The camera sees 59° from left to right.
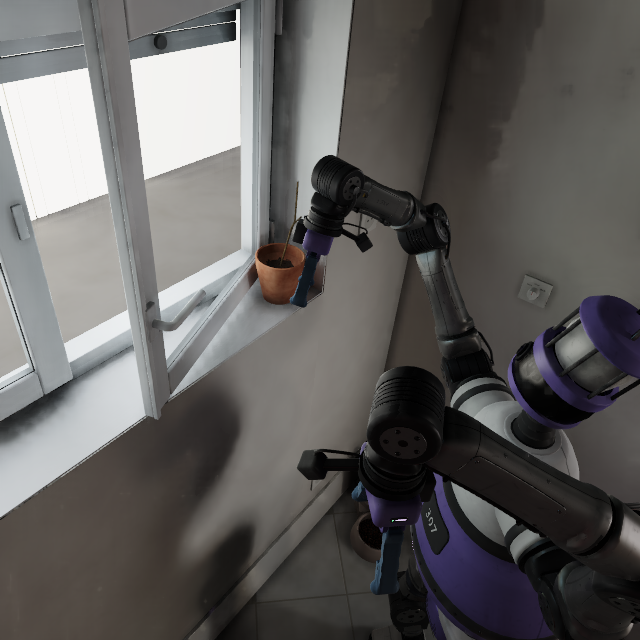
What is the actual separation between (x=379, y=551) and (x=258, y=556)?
19.64 inches

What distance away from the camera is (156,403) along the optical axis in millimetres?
1040

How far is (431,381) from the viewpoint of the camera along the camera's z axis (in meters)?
0.517

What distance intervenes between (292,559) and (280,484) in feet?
1.739

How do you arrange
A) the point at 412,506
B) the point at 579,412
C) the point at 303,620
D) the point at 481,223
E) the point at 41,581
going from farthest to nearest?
the point at 303,620 > the point at 481,223 > the point at 41,581 > the point at 579,412 > the point at 412,506

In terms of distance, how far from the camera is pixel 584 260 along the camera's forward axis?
4.964 feet

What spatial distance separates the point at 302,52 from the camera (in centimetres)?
118.0

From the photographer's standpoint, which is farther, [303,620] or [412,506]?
[303,620]

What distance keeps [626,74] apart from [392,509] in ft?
3.939

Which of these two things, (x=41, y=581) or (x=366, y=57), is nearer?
(x=41, y=581)

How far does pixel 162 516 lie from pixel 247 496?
0.384 metres

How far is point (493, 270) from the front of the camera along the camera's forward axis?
1.696m

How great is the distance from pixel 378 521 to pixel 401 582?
1294 mm

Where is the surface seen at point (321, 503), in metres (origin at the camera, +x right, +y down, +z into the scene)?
(0.006, 0.737, 2.252)

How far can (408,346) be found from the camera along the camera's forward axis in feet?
6.744

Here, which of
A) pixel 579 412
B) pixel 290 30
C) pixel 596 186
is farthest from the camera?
pixel 596 186

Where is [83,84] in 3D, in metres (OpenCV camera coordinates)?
(-1.632, -1.625, 3.866)

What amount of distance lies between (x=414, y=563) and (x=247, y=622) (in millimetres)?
750

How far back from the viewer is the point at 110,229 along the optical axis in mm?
3993

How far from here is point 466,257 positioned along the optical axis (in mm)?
1733

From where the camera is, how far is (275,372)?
4.810 feet

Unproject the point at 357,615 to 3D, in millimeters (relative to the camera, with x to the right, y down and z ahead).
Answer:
(137, 1079, 2047)
